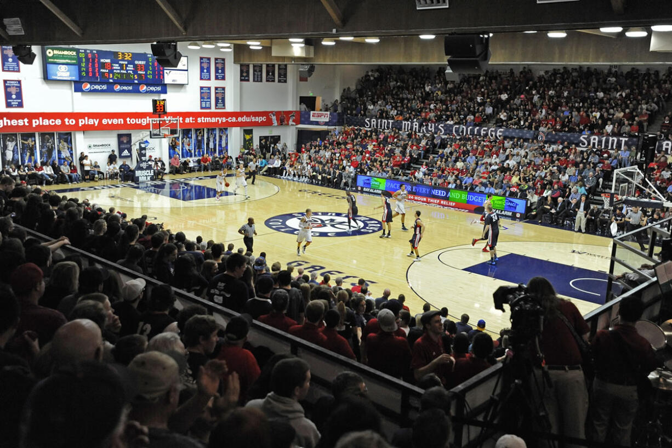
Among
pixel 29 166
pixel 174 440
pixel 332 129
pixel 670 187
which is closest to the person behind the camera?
pixel 174 440

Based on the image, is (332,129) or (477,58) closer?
(477,58)

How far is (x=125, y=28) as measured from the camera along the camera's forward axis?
9.68 meters

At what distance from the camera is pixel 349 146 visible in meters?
32.9

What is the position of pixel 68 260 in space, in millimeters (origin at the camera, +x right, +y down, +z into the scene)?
(-2762, 380, 6062)

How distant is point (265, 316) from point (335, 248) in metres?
12.5

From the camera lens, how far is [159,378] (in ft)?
8.82

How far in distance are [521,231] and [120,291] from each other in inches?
693

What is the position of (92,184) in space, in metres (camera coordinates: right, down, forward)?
(-11.75, -1.91, 28.34)

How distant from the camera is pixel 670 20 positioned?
562 centimetres

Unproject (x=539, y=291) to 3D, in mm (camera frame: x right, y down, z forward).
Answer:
(1577, 526, 4543)

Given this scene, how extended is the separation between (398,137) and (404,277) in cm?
1802

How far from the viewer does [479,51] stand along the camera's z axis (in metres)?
7.12

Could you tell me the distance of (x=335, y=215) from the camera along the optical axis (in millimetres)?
23016

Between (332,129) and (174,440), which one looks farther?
(332,129)

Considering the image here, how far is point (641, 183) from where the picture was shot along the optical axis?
69.1 feet

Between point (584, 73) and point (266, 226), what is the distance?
18.9 meters

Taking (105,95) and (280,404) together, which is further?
(105,95)

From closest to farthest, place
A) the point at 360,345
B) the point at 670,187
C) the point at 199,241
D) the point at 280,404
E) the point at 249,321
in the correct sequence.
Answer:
the point at 280,404 → the point at 249,321 → the point at 360,345 → the point at 199,241 → the point at 670,187

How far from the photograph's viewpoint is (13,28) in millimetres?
10828

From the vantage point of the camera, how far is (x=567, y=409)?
4582 millimetres

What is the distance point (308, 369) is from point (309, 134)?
36487 mm

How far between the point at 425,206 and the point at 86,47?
18.1m
